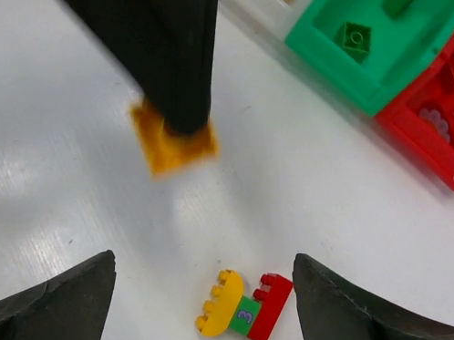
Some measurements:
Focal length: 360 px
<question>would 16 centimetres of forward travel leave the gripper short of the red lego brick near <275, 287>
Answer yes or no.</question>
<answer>no</answer>
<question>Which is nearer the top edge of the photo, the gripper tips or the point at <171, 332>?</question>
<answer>the gripper tips</answer>
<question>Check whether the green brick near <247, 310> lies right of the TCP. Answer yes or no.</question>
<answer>yes</answer>
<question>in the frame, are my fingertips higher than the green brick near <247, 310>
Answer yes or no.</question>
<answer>yes</answer>
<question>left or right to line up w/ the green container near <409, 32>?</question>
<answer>right</answer>
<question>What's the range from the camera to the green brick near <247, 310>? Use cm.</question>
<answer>32.2 centimetres</answer>
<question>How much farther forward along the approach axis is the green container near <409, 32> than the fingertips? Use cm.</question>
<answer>35.0 centimetres</answer>
